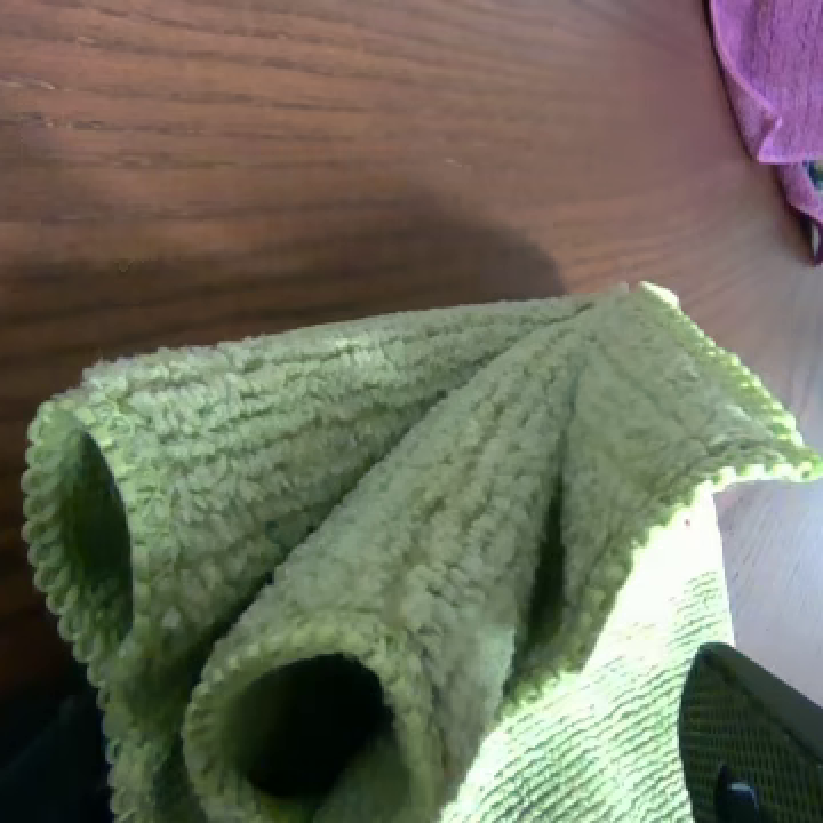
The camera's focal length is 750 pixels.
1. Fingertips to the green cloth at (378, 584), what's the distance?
about 1.1in
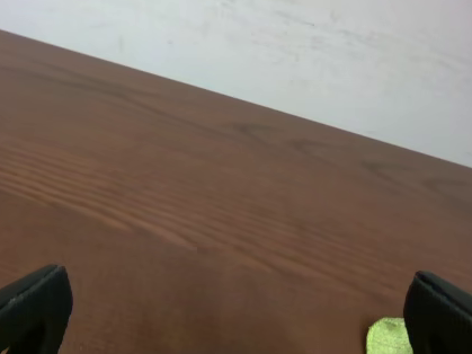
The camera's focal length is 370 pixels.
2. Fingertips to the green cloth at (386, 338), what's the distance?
about 10.2in
